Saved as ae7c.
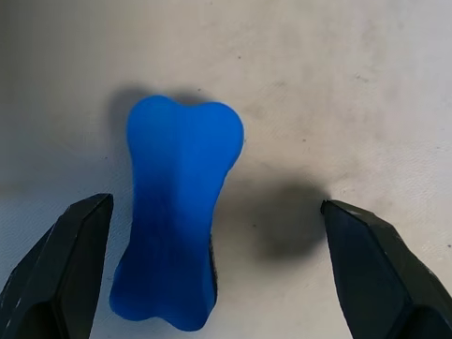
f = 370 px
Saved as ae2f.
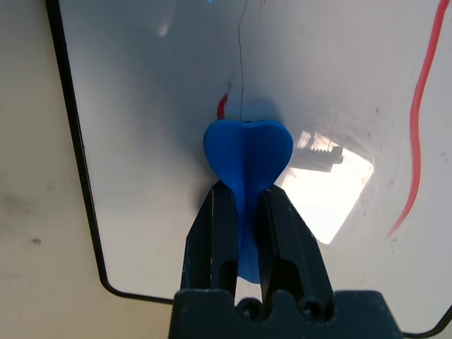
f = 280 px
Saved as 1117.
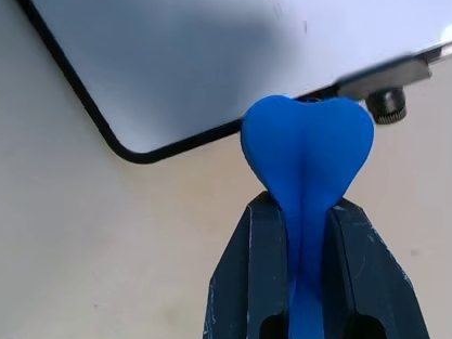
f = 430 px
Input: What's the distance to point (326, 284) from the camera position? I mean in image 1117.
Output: 10.3cm
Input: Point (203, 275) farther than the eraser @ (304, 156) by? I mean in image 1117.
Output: 10.3cm
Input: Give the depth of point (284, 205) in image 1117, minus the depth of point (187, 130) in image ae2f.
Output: -2.2cm
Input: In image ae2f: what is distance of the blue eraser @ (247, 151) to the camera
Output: 11.3cm
